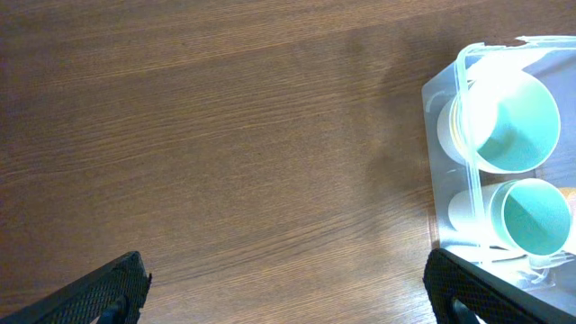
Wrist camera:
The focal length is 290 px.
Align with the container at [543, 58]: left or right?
To line up with the container at [543, 58], the gripper must shift right.
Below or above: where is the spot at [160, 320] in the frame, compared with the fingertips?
In the frame, the spot at [160, 320] is below the fingertips.
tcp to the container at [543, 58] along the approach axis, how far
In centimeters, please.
In the gripper's forward direction, the gap from the tips to the container at [543, 58] measures 28.9 centimeters.
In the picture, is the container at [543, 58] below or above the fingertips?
The container at [543, 58] appears above the fingertips in the picture.
